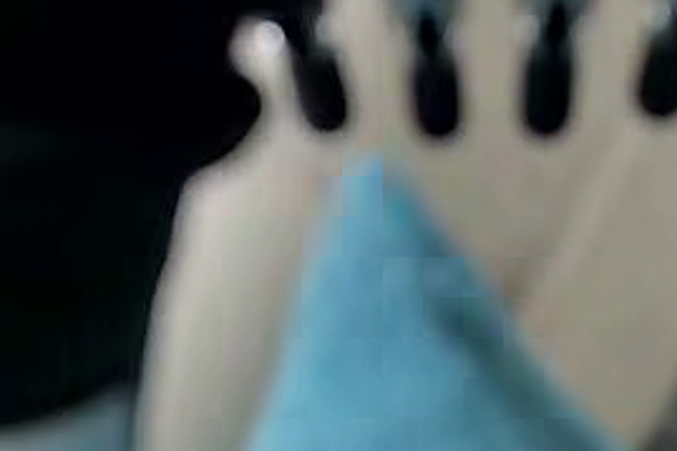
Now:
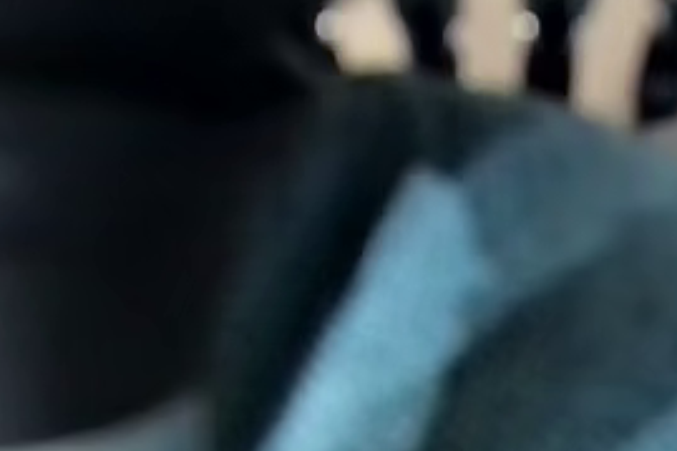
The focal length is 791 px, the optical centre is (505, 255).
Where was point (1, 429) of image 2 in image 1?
on the gripper
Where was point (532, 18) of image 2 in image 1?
on the gripper
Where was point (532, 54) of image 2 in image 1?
on the gripper
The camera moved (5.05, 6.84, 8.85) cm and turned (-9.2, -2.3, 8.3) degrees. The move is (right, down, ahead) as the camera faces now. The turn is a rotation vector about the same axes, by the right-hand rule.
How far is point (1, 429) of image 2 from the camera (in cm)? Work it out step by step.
In image 1: it moves with the camera, so can't triangulate
Depth ≈ 6.1 cm
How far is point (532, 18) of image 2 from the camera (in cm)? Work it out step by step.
In image 1: it moves with the camera, so can't triangulate
Depth ≈ 13.9 cm
